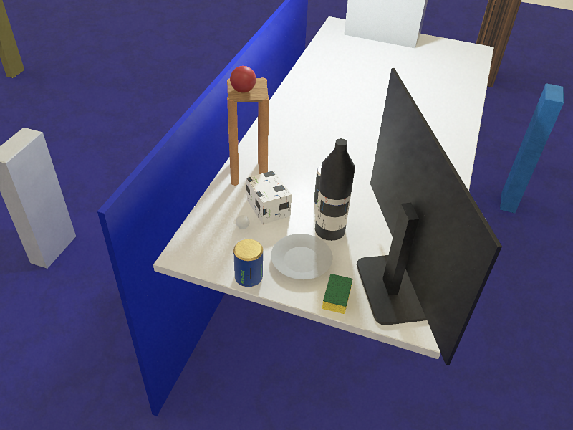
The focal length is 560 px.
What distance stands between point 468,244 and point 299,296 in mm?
529

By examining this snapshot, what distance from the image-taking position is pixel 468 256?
1026 millimetres

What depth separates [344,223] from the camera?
1.554 metres

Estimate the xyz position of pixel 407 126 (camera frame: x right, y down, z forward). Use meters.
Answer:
(0.277, -0.201, 1.268)

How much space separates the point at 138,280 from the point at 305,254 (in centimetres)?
52.9

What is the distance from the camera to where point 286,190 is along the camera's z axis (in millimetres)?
1593

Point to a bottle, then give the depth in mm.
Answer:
(334, 193), 1452 mm

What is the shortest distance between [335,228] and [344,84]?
2.830ft

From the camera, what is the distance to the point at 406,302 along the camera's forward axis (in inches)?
55.62

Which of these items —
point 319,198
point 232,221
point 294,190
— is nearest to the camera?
point 319,198

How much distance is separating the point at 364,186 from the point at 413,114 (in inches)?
21.27

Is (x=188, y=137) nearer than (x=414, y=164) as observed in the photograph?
No

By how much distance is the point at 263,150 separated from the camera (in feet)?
5.407

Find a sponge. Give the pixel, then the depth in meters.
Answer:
(337, 294), 1.390 meters

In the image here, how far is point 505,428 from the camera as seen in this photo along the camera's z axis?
2.153m

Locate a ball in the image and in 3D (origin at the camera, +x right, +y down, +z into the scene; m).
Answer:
[243, 79], at (-0.117, -0.366, 1.499)

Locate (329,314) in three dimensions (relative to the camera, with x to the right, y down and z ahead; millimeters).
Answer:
(106, 249, 1389)

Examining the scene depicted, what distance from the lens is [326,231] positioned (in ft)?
5.092

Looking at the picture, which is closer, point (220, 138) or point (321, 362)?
point (220, 138)

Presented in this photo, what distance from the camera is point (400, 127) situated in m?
1.314
